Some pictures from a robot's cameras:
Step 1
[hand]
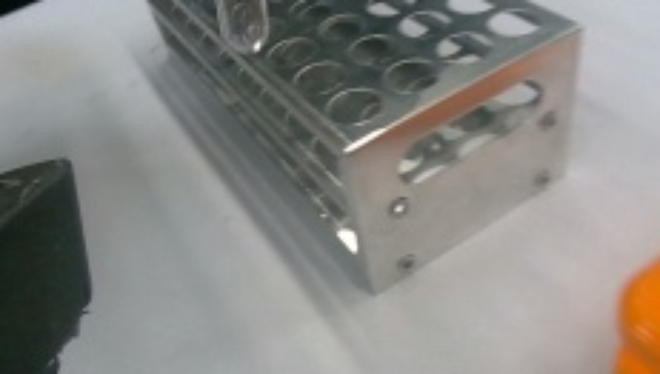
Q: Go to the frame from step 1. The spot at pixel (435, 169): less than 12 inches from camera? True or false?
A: True
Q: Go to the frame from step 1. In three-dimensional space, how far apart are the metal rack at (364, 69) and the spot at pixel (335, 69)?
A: 0.4 inches
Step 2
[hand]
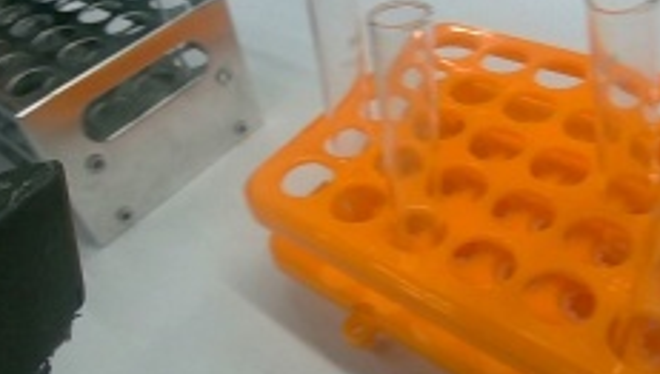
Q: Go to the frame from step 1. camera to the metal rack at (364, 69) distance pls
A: 8.6 inches
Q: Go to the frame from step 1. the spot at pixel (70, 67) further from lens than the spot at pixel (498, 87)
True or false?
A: True
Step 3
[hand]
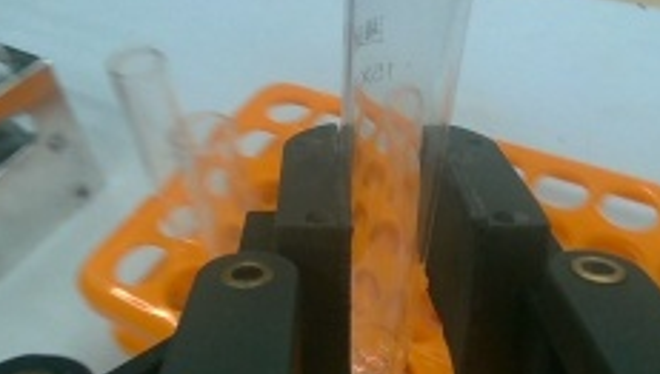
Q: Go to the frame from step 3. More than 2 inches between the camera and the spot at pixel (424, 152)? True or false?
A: True
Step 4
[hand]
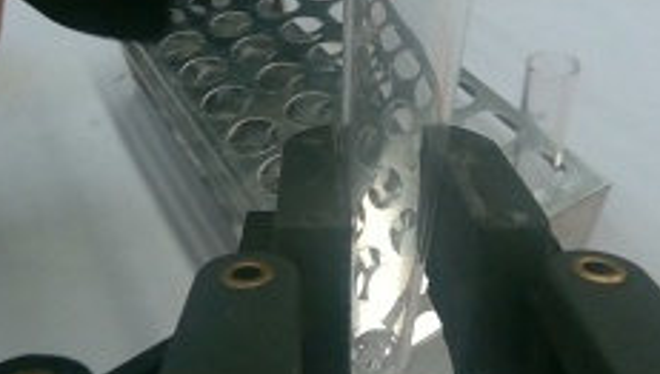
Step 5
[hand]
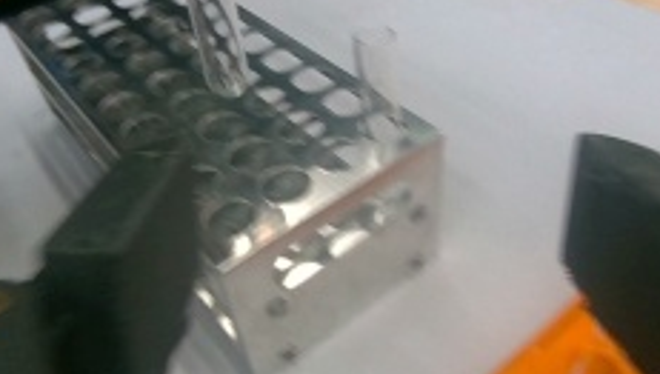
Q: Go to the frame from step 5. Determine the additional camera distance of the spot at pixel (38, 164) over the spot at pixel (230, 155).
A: 5.0 inches
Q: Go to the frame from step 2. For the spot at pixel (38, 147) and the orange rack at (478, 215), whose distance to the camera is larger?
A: The spot at pixel (38, 147)
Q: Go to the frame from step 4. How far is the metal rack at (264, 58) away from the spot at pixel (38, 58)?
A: 8.3 inches
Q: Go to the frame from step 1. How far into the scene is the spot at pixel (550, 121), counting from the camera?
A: 9.4 inches
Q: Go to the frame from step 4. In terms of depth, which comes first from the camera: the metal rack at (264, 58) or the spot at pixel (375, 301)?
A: The spot at pixel (375, 301)
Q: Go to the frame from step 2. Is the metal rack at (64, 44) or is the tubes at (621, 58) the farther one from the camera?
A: The metal rack
